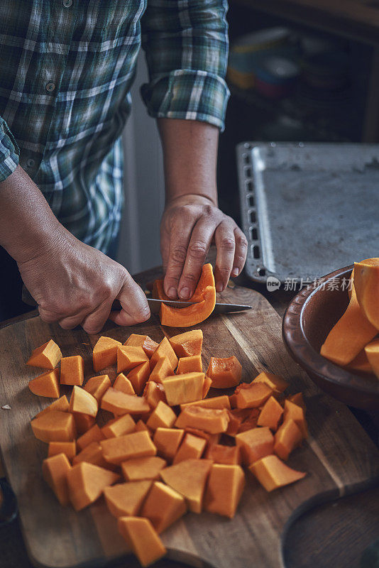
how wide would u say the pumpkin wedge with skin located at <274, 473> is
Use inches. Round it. Approximately 1 in
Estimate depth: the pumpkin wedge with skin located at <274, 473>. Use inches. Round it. Approximately 24 in
